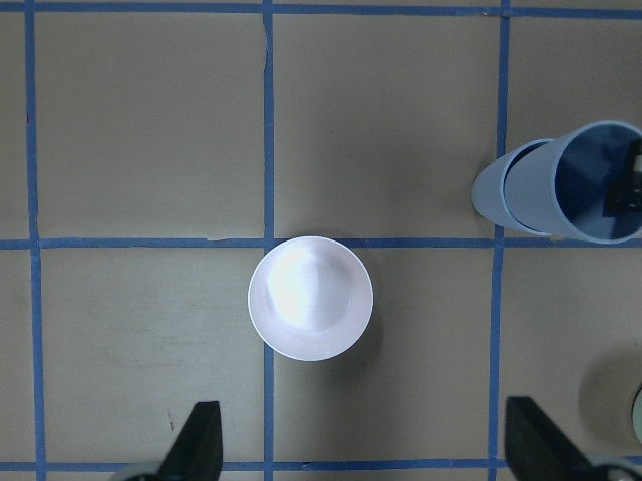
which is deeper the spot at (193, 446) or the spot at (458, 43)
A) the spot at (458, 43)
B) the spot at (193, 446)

A)

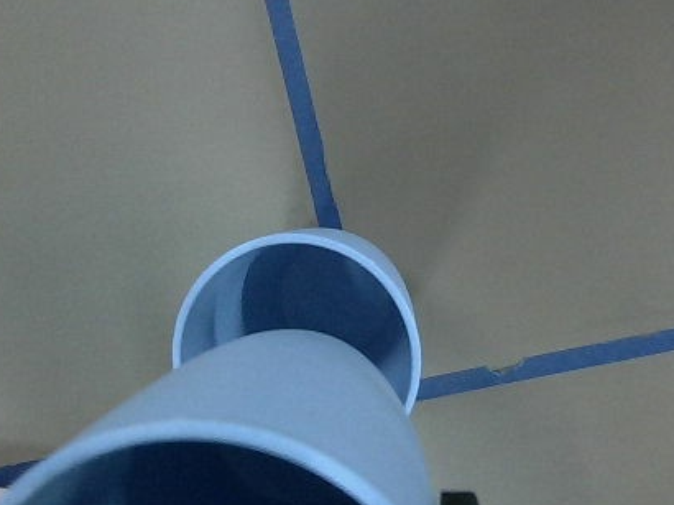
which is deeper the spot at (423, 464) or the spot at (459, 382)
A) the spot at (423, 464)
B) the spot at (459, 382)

B)

